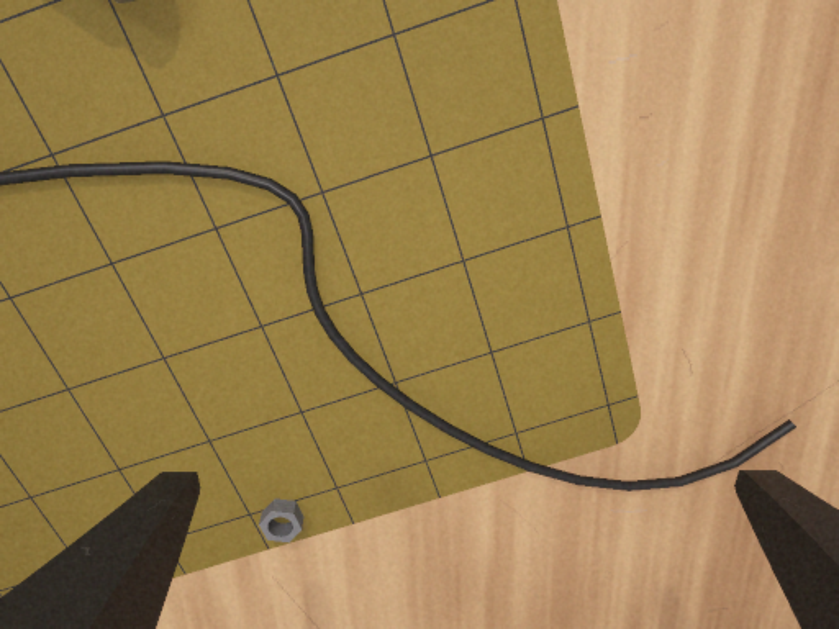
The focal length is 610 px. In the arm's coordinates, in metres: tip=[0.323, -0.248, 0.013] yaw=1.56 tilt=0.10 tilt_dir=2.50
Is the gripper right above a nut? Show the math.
Nut: pixel (281, 528)
Spot straight below the gripper: (435, 328)
Error right in the image ≈ -0.055 m
Error up in the image ≈ -0.075 m
Image right, in the arm's axes = (cos(yaw), sin(yaw)) = (cos(1.56), sin(1.56)) = (0.011, 1.000)
Image up, in the arm's axes = (-sin(yaw), cos(yaw)) = (-1.000, 0.011)
Move = error right × image right + error up × image up = -0.055 × (0.011, 1.000) + (-0.075) × (-1.000, 0.011) = (0.074, -0.056) m
Goal = tip + move = (0.323, -0.248) + (0.074, -0.056) = (0.397, -0.304) m
Length of the move = √(0.074² + (-0.056)²) = 0.093 m
Lined up (within 0.02 m)? 0.093 ≥ 0.02, so no
